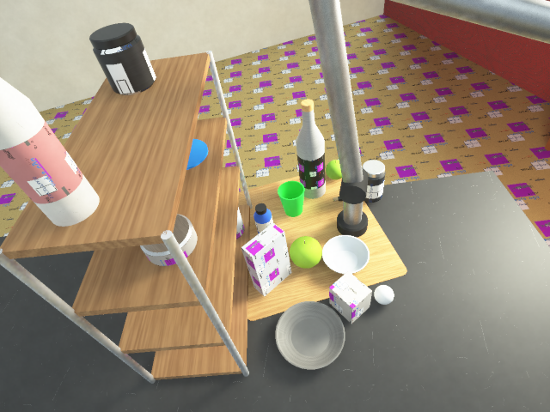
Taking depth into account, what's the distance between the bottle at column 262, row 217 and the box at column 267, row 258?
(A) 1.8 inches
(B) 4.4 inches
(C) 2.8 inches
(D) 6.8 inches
(D) 6.8 inches
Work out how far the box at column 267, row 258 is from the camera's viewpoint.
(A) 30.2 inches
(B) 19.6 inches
(A) 30.2 inches
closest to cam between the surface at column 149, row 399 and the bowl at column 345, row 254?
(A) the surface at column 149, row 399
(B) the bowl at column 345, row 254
(A) the surface at column 149, row 399
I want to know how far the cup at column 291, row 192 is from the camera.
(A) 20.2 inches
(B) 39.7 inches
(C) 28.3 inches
(B) 39.7 inches
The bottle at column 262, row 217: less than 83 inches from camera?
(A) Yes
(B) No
(A) Yes
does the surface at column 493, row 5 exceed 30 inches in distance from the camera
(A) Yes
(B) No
(B) No
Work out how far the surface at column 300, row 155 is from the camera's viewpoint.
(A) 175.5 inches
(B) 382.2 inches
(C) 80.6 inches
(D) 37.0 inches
(D) 37.0 inches
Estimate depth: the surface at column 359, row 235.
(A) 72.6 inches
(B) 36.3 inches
(B) 36.3 inches
